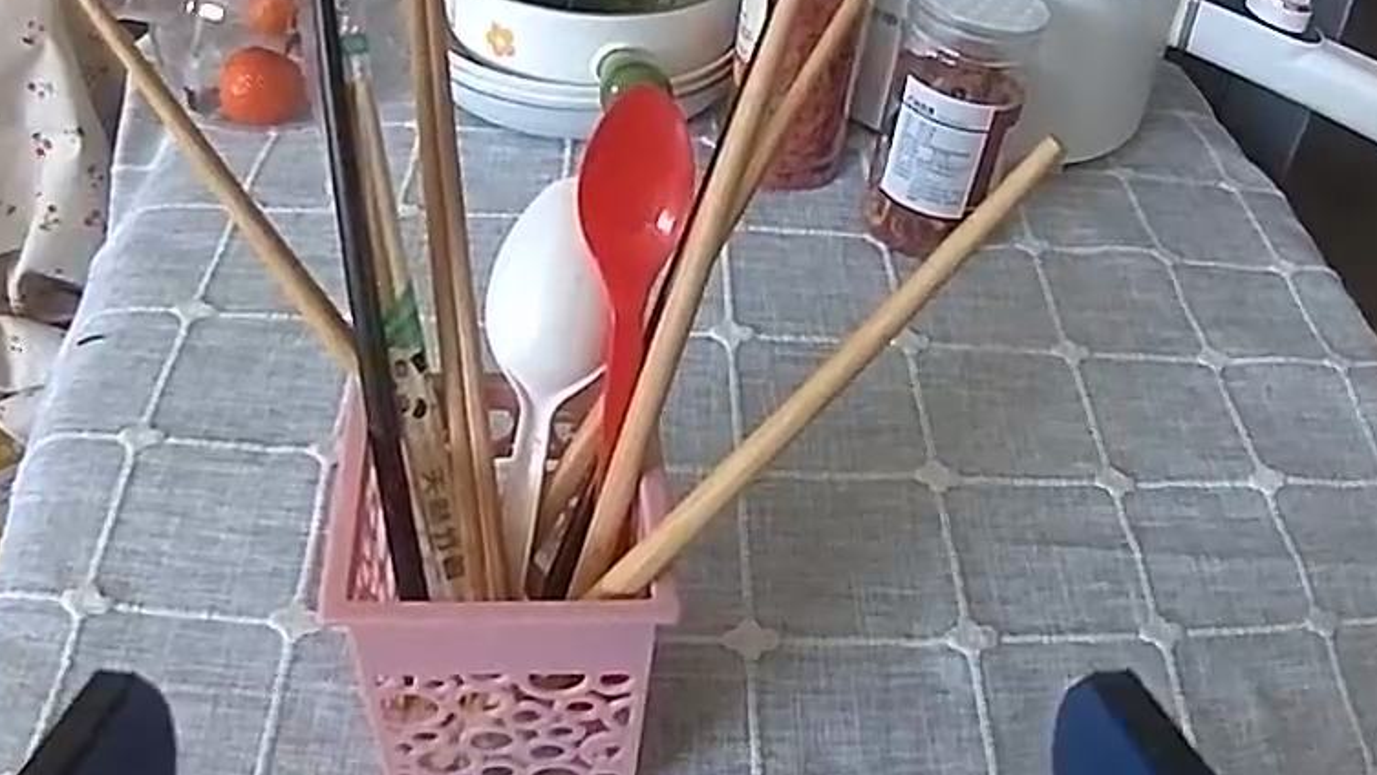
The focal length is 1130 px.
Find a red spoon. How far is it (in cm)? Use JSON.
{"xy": [633, 170], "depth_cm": 25.1}
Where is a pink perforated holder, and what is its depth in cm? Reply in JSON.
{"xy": [480, 699], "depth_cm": 26.4}
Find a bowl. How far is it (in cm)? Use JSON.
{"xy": [500, 31], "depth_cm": 49.0}
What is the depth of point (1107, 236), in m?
0.50
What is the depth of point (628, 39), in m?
0.48
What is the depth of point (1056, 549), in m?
0.37
